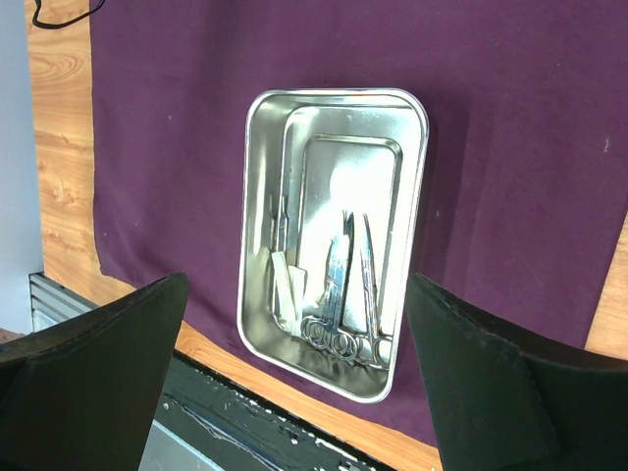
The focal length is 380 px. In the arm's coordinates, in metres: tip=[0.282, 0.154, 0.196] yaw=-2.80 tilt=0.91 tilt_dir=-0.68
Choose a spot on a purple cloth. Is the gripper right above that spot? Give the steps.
Purple cloth: at (520, 82)
Where the gripper would land: (412, 240)
Gap right in the image ≈ 0.057 m
Gap up in the image ≈ 0.106 m
Image right, in the arm's axes = (cos(yaw), sin(yaw)) = (cos(-2.80), sin(-2.80)) = (-0.942, -0.335)
Image up, in the arm's axes = (-sin(yaw), cos(yaw)) = (0.335, -0.942)
Move = gap right × image right + gap up × image up = 0.057 × (-0.942, -0.335) + 0.106 × (0.335, -0.942) = (-0.018, -0.119) m
Goal = tip + move = (0.282, 0.154) + (-0.018, -0.119) = (0.264, 0.035) m
Distance to move = √((-0.018)² + (-0.119)²) = 0.120 m
Lined up (within 0.02 m)? 0.120 ≥ 0.02, so no
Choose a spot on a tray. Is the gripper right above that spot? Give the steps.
Tray: at (332, 154)
Where the gripper would land: (412, 240)
Gap right in the image ≈ -0.089 m
Gap up in the image ≈ 0.063 m
Image right, in the arm's axes = (cos(yaw), sin(yaw)) = (cos(-2.80), sin(-2.80)) = (-0.942, -0.335)
Image up, in the arm's axes = (-sin(yaw), cos(yaw)) = (0.335, -0.942)
Move = gap right × image right + gap up × image up = -0.089 × (-0.942, -0.335) + 0.063 × (0.335, -0.942) = (0.105, -0.030) m
Goal = tip + move = (0.282, 0.154) + (0.105, -0.030) = (0.387, 0.124) m
Distance to move = √(0.105² + (-0.030)²) = 0.109 m
Lined up (within 0.02 m)? 0.109 ≥ 0.02, so no
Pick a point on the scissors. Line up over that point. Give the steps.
Scissors: at (324, 333)
Where the gripper would land: (412, 240)
Gap right in the image ≈ -0.095 m
Gap up in the image ≈ -0.103 m
Image right, in the arm's axes = (cos(yaw), sin(yaw)) = (cos(-2.80), sin(-2.80)) = (-0.942, -0.335)
Image up, in the arm's axes = (-sin(yaw), cos(yaw)) = (0.335, -0.942)
Move = gap right × image right + gap up × image up = -0.095 × (-0.942, -0.335) + (-0.103) × (0.335, -0.942) = (0.055, 0.129) m
Goal = tip + move = (0.282, 0.154) + (0.055, 0.129) = (0.337, 0.283) m
Distance to move = √(0.055² + 0.129²) = 0.140 m
Lined up before moving (within 0.02 m)? 0.140 ≥ 0.02, so no
